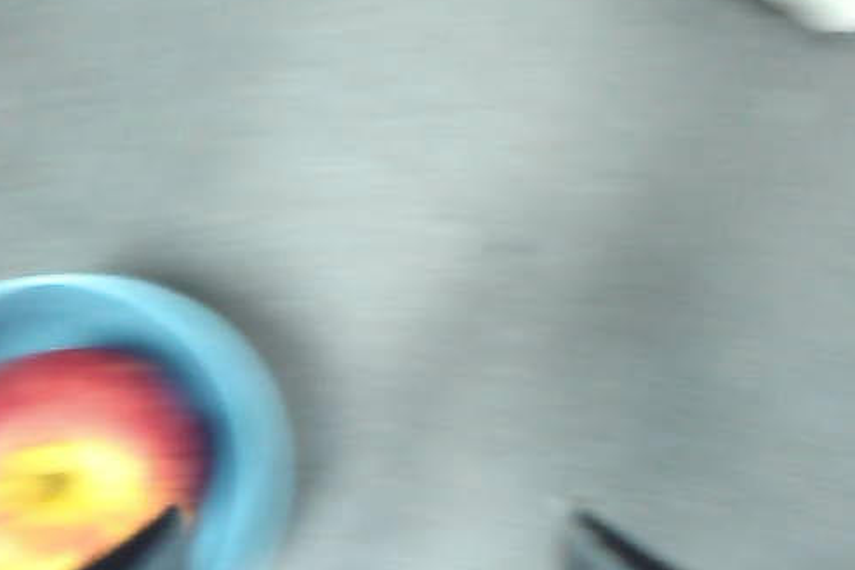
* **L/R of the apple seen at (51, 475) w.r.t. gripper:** left
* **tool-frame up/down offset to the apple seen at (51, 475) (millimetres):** 32 down
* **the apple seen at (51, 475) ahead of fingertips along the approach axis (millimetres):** 77
